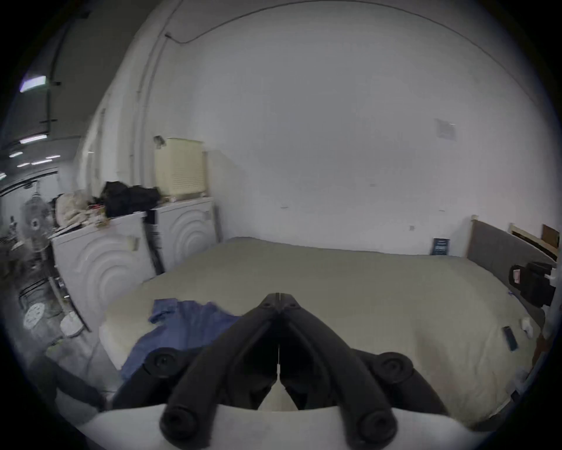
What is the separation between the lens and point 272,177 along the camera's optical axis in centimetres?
121.5

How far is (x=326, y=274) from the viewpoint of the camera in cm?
79.4

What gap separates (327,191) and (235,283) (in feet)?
2.741

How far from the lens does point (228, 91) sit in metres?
1.129

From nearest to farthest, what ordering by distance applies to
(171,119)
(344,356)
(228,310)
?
(344,356) < (228,310) < (171,119)

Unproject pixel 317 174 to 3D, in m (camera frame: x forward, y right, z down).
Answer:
(1.105, 0.250, -0.357)

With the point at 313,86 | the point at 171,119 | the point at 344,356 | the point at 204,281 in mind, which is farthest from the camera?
the point at 171,119

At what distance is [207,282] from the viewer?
69.4cm

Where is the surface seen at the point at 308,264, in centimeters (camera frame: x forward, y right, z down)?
(89.6, 14.7, 21.5)

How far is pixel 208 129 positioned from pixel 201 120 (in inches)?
5.94

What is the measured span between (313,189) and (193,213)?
87.8cm

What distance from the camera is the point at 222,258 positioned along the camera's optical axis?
3.089ft

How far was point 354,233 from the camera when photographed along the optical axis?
1.110 meters

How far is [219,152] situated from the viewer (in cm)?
130.2

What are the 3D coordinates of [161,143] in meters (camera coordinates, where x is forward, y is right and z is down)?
(0.940, -0.902, -0.619)

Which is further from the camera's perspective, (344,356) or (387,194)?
(387,194)

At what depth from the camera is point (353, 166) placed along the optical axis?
3.324ft

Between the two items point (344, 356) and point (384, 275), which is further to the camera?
point (384, 275)

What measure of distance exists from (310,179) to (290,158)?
0.687 ft

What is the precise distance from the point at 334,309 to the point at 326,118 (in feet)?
3.775

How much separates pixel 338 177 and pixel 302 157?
11.50 inches

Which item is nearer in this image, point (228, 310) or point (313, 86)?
point (228, 310)

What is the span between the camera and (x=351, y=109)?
0.907 m
